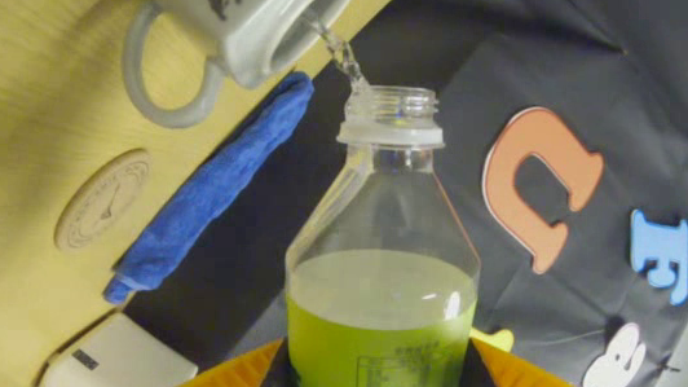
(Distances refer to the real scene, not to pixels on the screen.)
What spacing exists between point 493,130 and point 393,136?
2.619 feet

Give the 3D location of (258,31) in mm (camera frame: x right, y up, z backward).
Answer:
(-24, 49, -103)

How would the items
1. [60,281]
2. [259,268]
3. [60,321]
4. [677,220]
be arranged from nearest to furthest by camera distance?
[60,281]
[60,321]
[259,268]
[677,220]

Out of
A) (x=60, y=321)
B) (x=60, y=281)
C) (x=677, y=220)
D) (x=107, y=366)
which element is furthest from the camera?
(x=677, y=220)

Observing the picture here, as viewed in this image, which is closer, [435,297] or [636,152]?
[435,297]

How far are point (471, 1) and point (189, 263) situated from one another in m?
0.875

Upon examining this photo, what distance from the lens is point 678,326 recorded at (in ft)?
3.508

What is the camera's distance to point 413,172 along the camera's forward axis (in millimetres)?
121

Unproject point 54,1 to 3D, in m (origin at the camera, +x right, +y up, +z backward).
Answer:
(-0.093, 0.064, -0.093)

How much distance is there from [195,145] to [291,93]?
16.4 centimetres

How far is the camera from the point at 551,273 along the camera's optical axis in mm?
877

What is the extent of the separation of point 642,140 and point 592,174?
0.298 meters

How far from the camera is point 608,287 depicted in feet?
3.109

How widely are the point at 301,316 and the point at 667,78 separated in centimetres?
131.2

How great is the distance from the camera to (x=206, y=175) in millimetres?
455

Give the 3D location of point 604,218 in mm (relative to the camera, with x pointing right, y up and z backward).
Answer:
(687, -86, -952)

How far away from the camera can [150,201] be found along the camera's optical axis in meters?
0.383

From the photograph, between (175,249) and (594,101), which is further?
(594,101)

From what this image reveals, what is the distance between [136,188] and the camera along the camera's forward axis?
1.011 feet

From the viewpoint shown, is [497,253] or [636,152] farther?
[636,152]

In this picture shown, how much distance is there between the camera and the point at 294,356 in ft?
0.410

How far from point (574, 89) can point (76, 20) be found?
1102 millimetres

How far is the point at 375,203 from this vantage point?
0.118 m
